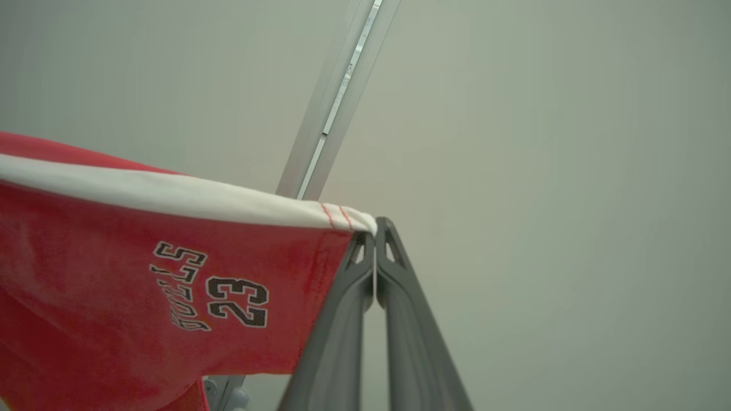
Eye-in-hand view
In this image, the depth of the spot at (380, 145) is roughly 20.1 in.
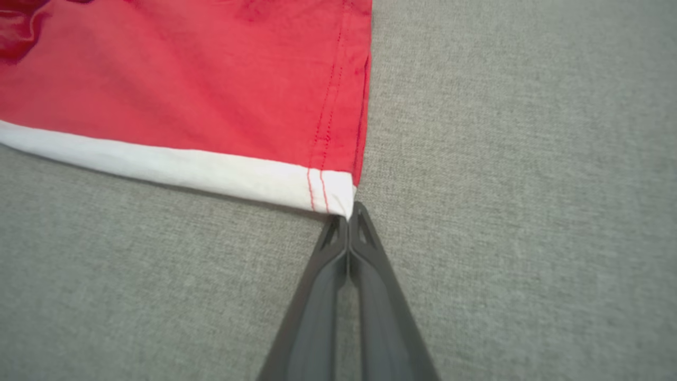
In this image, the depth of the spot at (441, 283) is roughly 3.5 in.
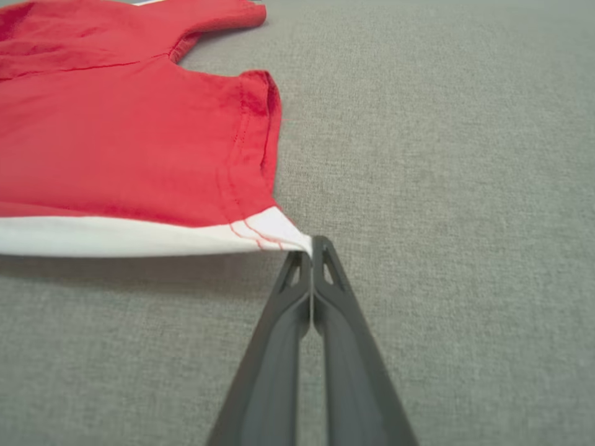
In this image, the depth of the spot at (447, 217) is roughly 6.0 in.
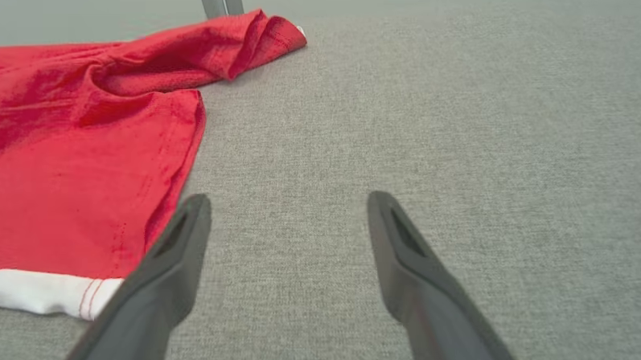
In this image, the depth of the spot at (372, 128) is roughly 9.7 in.
